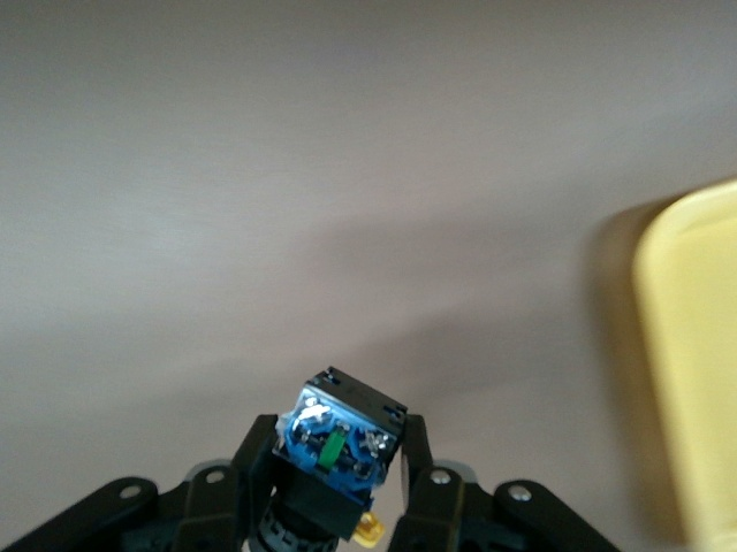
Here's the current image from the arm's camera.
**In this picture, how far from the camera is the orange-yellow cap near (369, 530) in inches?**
5.4 inches.

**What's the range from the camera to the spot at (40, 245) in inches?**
9.8 inches.

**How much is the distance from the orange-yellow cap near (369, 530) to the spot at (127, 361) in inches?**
7.5 inches.

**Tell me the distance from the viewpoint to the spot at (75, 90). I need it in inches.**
9.5 inches.

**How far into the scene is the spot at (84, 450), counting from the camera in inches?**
10.5 inches.

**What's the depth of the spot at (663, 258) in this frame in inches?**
10.3 inches.

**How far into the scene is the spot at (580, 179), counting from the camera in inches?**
10.0 inches.

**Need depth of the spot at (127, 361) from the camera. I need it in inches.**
10.2 inches.

